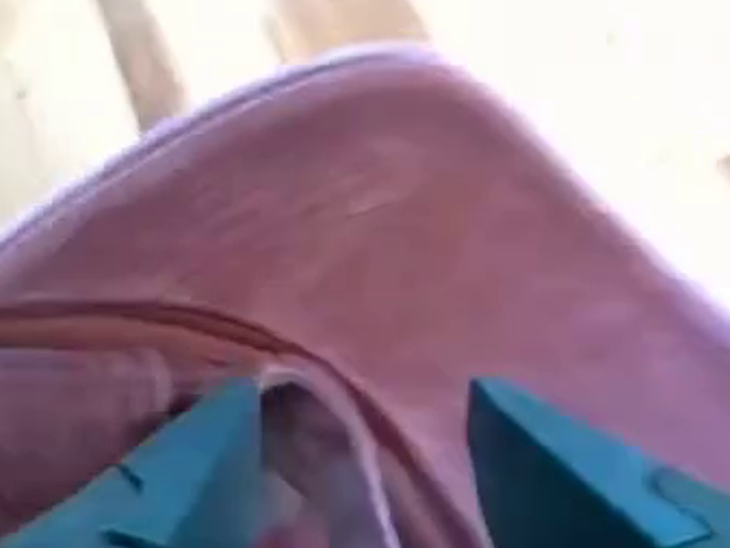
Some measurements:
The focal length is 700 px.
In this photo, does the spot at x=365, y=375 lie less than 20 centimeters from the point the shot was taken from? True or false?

true

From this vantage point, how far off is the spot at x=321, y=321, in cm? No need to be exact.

approximately 16 centimeters

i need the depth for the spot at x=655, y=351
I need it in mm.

approximately 160 millimeters

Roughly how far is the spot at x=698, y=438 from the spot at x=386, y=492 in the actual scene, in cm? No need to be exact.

approximately 7 centimeters

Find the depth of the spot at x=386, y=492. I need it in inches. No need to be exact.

approximately 6 inches

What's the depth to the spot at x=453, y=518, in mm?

approximately 154 millimeters

